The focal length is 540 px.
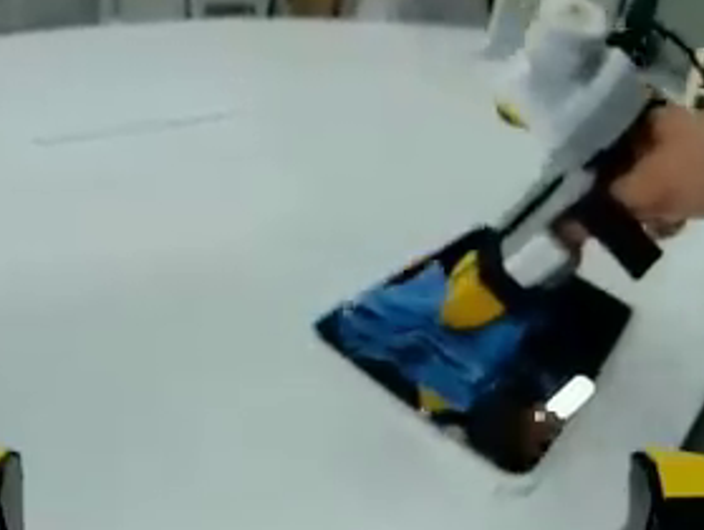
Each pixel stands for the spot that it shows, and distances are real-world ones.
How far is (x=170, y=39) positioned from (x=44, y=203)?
679mm

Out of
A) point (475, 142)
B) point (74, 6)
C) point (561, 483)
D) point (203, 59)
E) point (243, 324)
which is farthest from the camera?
point (74, 6)

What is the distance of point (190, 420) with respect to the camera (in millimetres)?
268

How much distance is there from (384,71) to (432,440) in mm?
816

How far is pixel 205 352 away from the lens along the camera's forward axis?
311 millimetres

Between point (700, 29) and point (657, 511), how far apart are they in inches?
259.87

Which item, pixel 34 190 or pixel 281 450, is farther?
pixel 34 190

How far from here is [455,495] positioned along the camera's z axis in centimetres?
25.7

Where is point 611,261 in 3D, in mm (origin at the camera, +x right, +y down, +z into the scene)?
(261, 0, 492)

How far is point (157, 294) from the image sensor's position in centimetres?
34.4

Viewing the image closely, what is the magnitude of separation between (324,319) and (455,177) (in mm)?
301

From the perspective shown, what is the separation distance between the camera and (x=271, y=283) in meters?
0.375

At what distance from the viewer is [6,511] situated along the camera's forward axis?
0.262 ft

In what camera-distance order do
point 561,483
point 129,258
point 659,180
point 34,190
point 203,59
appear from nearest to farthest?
1. point 659,180
2. point 561,483
3. point 129,258
4. point 34,190
5. point 203,59

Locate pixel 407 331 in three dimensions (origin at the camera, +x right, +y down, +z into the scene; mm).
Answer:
(35, 42, 330)

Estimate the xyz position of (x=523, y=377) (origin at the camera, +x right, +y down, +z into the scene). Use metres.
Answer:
(0.112, 0.074, 0.332)

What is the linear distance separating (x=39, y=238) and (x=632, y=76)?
0.417m

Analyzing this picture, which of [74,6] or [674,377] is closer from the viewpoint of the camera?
[674,377]

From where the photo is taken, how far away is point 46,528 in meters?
0.194

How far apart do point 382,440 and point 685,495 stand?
0.680ft

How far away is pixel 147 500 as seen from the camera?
8.75 inches

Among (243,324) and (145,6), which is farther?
(145,6)

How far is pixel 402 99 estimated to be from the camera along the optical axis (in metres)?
0.819
